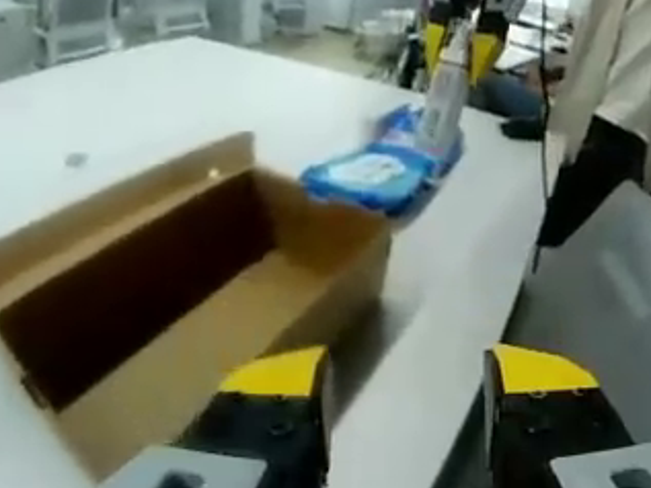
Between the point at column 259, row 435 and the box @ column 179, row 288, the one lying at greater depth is the box @ column 179, row 288.
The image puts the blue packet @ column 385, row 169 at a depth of 21.0in.
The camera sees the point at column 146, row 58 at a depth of 40.5in.
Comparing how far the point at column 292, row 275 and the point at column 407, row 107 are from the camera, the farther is the point at column 407, row 107.
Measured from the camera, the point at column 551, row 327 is 13.6in away.
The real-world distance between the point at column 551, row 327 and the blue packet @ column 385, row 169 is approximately 11.2in.
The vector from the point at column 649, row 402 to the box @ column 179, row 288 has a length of 14.3in.
